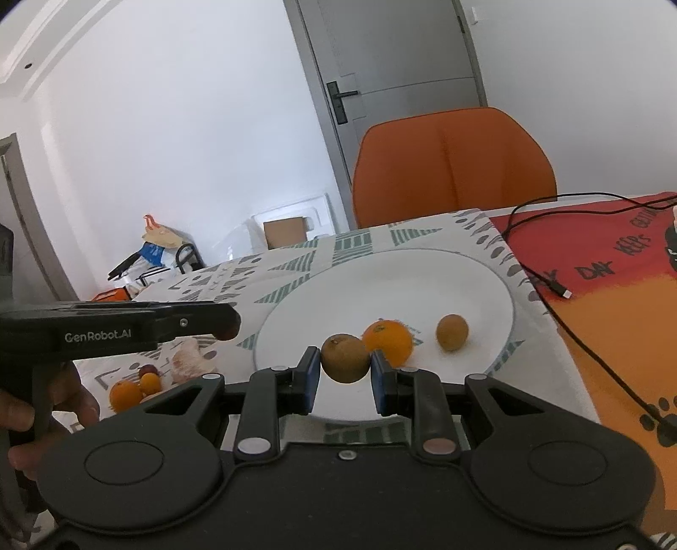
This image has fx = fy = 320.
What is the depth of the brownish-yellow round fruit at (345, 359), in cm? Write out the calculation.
Real size ≈ 2.1 cm
Endpoints: (345, 334), (345, 383)
Size in the image = 383 − 334 = 49 px
Distance from the camera = focal length × real size / size in the image = 320 × 2.1 / 49 = 13.7 cm
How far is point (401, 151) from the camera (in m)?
0.676
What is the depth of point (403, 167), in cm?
67.7
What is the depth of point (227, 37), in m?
1.250
